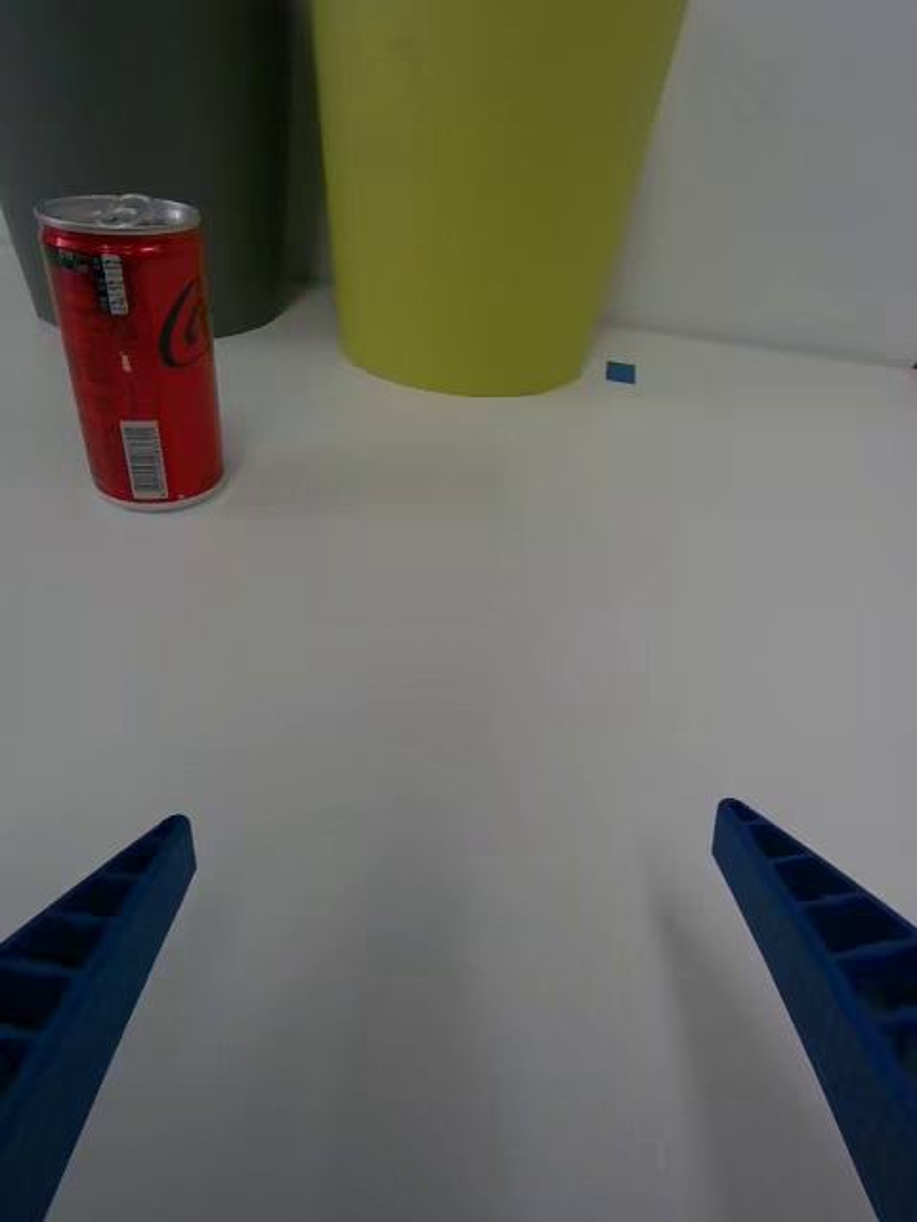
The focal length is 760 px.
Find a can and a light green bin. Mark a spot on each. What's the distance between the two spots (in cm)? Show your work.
Can: at (134, 354), depth ≈ 25.5 cm
Light green bin: at (491, 180), depth ≈ 35.2 cm
Gap in the image plane ≈ 17.3 cm
Depth gap = 35.2 − 25.5 = 9.7 cm
Distance = √(gap in the image plane² + depth gap²) = √(17.3² + 9.7²) = 19.8 cm
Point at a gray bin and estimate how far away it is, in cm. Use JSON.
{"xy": [165, 155], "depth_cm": 38.9}
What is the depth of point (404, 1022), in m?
0.156
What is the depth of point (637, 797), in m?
0.209
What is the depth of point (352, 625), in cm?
25.7
